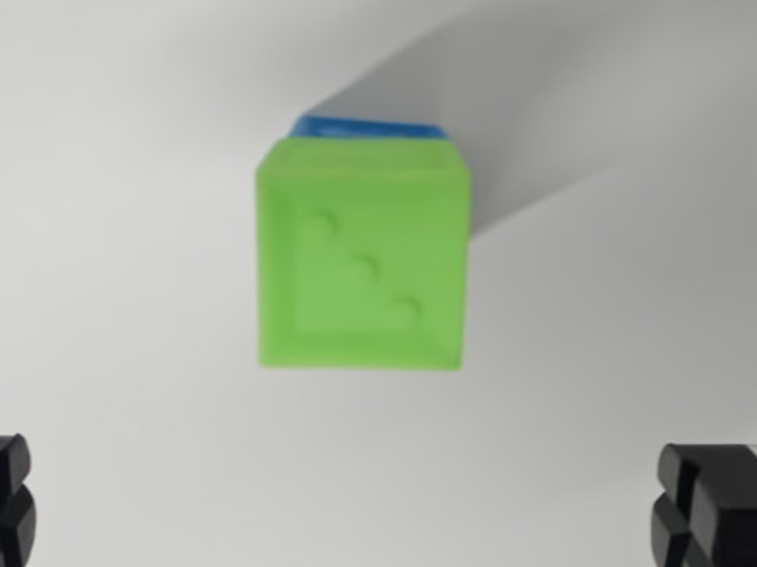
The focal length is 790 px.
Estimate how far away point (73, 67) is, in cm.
28.7
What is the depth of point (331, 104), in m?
0.291
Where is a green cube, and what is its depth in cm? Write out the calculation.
Location: (364, 202)
Endpoints: (259, 241), (467, 245)
Size in pixels = √((467 − 259)² + (245 − 241)²) = 208 px
Real size ≈ 5.2 cm
Distance = focal length × real size ÷ size in pixels = 790 × 5.2 ÷ 208 = 19.8 cm
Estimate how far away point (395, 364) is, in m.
0.207
